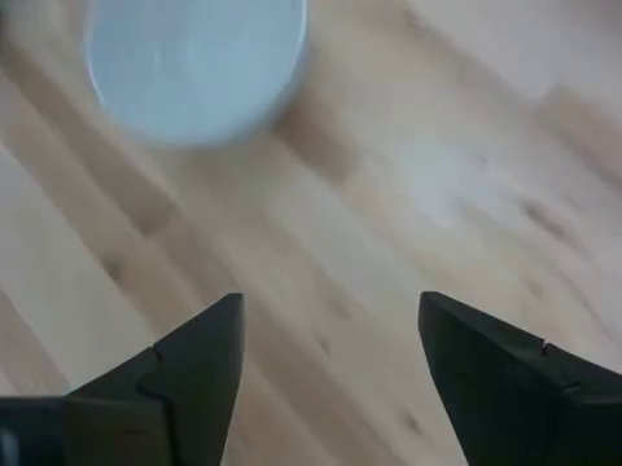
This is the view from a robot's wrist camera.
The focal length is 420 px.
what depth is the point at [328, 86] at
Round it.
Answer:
Roughly 32 cm
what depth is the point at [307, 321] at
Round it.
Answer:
Roughly 30 cm
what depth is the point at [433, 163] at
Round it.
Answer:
Roughly 29 cm
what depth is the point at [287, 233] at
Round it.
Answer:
Roughly 31 cm
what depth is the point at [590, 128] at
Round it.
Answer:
Roughly 28 cm
